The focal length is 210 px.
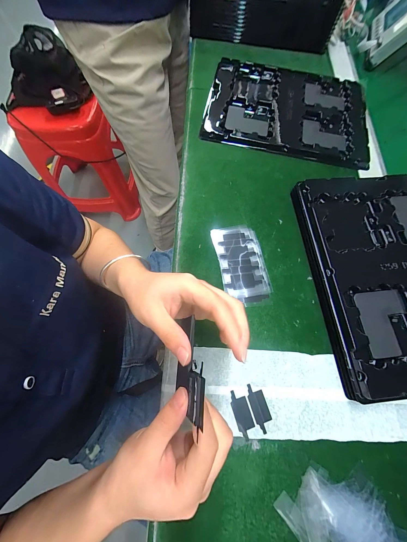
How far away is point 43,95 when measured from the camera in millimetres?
698

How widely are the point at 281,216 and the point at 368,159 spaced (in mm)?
189

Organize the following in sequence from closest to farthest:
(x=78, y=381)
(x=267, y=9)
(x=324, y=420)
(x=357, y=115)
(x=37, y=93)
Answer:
(x=324, y=420) < (x=78, y=381) < (x=357, y=115) < (x=267, y=9) < (x=37, y=93)

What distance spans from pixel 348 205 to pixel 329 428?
0.981ft

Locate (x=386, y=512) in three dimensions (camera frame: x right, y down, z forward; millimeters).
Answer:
(187, 247, 216)

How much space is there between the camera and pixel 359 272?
0.884 feet

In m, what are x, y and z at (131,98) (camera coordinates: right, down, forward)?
(-0.157, -0.378, 0.463)

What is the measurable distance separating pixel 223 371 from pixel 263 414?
6.4 cm

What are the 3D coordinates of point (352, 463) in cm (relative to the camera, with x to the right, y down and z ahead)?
(16.0, 20.8, 22.8)

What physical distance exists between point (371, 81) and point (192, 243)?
2.065ft

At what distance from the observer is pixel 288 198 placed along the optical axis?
340 mm

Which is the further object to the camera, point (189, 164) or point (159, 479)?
point (189, 164)

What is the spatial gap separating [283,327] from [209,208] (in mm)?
202

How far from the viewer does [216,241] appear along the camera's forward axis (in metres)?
0.304

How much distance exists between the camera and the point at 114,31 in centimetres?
39.2

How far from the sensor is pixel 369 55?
0.448m

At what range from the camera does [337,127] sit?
0.387 metres

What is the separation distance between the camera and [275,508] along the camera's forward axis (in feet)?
0.703

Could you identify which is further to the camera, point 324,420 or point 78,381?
point 78,381

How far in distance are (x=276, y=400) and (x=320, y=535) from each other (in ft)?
0.392

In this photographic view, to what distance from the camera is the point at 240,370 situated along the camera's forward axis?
25.4cm

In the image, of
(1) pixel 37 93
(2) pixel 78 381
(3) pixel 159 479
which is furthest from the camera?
(1) pixel 37 93

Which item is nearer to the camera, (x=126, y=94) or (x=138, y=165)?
(x=126, y=94)
